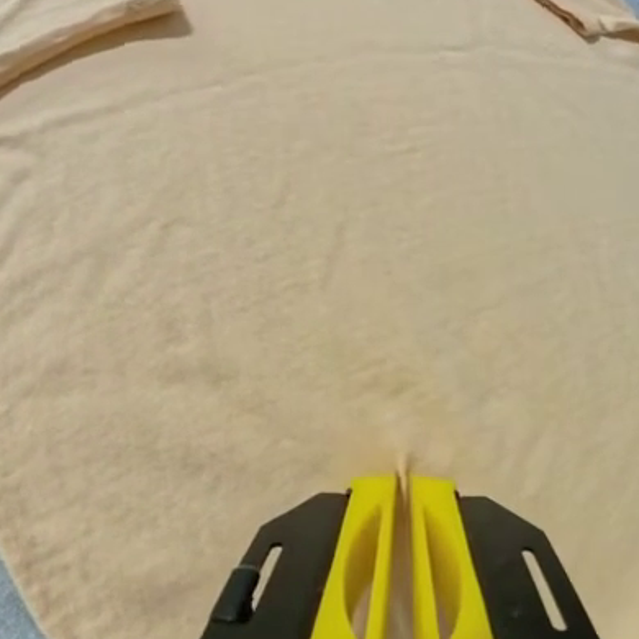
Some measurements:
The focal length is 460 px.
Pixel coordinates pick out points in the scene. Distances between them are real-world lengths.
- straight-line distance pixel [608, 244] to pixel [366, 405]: 206 millimeters
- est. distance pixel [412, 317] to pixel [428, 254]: 37 millimeters
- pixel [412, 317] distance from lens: 220 millimeters
